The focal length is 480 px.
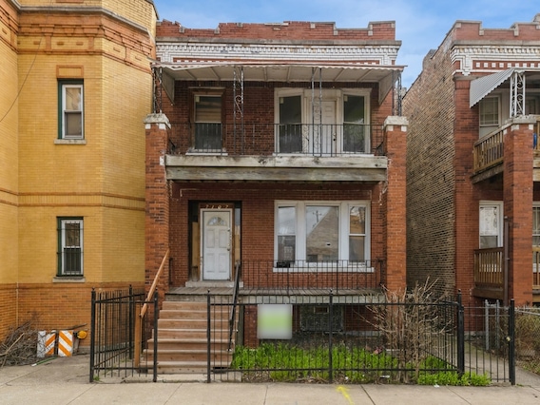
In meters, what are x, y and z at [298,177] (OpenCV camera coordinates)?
(0.72, -0.63, 11.84)

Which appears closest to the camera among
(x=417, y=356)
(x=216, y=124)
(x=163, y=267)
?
(x=417, y=356)

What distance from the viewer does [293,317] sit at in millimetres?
13168

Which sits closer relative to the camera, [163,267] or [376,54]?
[163,267]

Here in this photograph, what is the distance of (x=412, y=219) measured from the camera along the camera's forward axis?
1721cm

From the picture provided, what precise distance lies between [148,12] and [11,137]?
5027mm

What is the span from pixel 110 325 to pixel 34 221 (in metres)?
3.29

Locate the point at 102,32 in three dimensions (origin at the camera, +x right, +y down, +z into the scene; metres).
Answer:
(-4.37, -4.42, 12.52)

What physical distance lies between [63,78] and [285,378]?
9379mm

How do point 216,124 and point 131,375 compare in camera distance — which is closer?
point 131,375

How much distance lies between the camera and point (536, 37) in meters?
13.7

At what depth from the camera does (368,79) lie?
1323cm

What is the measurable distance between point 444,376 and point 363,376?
4.94ft

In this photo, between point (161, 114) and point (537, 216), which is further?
point (537, 216)

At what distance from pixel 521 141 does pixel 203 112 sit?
338 inches

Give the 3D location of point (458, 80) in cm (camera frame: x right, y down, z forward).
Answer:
(549, -355, 1372)

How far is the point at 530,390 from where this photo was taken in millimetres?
8467

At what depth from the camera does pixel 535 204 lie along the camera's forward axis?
14.0m

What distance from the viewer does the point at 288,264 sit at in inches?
528

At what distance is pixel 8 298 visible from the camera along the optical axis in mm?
11728

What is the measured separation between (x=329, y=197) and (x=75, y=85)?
294 inches

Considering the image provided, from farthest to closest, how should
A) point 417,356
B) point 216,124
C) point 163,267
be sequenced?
1. point 216,124
2. point 163,267
3. point 417,356

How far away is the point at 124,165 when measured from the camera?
1293 cm
